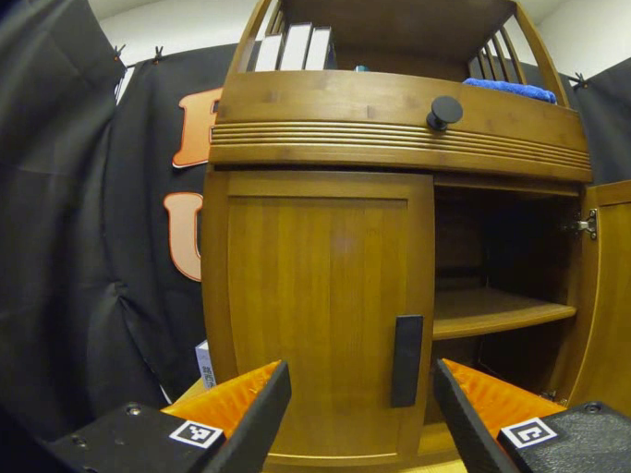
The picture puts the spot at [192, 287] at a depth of 96.5 centimetres.
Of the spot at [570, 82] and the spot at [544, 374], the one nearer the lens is the spot at [544, 374].
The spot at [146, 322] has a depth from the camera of 94.1 centimetres.
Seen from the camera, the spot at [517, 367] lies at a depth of 47.8 centimetres.
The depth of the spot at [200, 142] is 94.7 centimetres.
